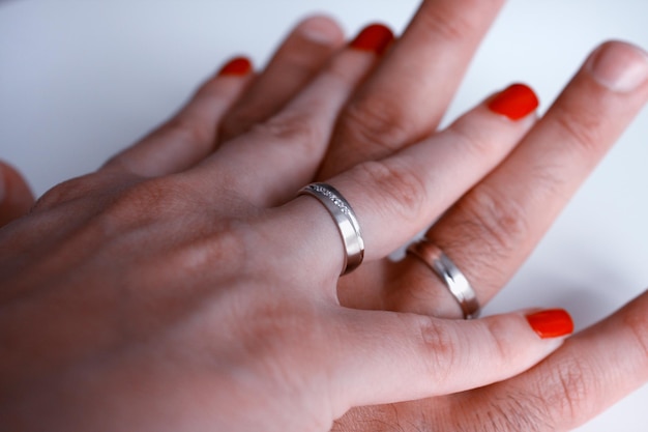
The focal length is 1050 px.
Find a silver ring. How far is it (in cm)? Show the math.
Location: (342, 223)
Endpoints: (321, 183), (360, 263)
Apparent span = √((360 - 321)² + (263 - 183)²) = 89 px
Physical span ≈ 1.8 cm
Depth = focal length · physical span / apparent span = 1050 · 1.8 / 89 = 21.2 cm
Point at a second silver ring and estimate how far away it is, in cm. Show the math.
Location: (447, 276)
Endpoints: (418, 240), (478, 315)
Apparent span = √((478 - 418)² + (315 - 240)²) = 96 px
Physical span ≈ 2.1 cm
Depth = focal length · physical span / apparent span = 1050 · 2.1 / 96 = 23.0 cm
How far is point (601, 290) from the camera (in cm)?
24.8
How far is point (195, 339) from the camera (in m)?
0.183
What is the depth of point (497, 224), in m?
0.241
